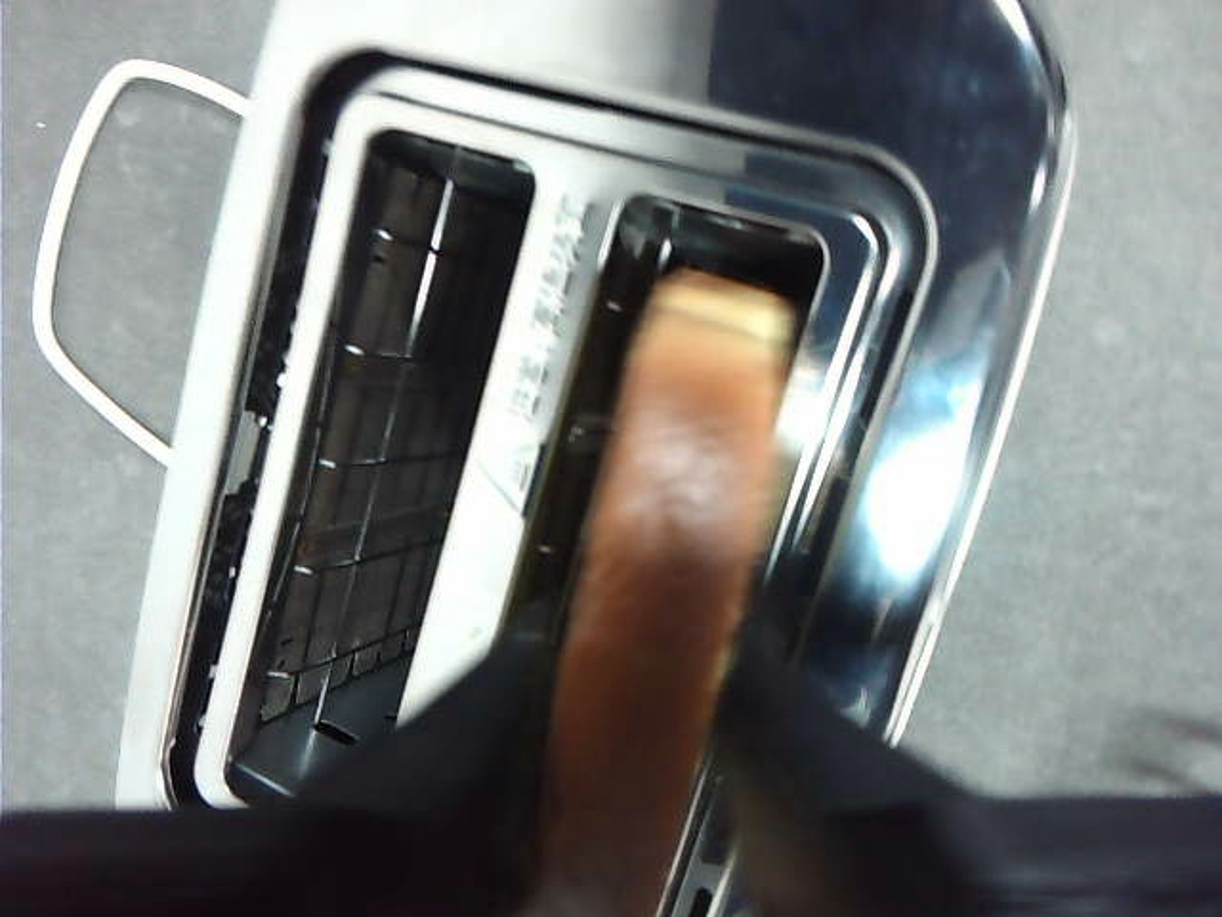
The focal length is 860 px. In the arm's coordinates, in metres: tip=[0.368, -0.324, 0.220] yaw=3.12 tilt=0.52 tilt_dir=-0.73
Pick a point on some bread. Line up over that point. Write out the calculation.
Bread: at (659, 575)
Going straight down, the gripper lands at: (673, 609)
Gap right in the picture ~ 0.018 m
Gap up in the picture ~ 0.014 m
Picture right, in the arm's axes = (cos(yaw), sin(yaw)) = (cos(3.12), sin(3.12)) = (-1.000, 0.022)
Picture up, in the arm's axes = (-sin(yaw), cos(yaw)) = (-0.022, -1.000)
Move = gap right * picture right + gap up * picture up = 0.018 * (-1.000, 0.022) + 0.014 * (-0.022, -1.000) = (-0.018, -0.014) m
Goal = tip + move = (0.368, -0.324) + (-0.018, -0.014) = (0.350, -0.338) m
Distance to move = sqrt((-0.018)**2 + (-0.014)**2) = 0.023 m
Lined up already (within 0.02 m)? 0.023 >= 0.02, so no
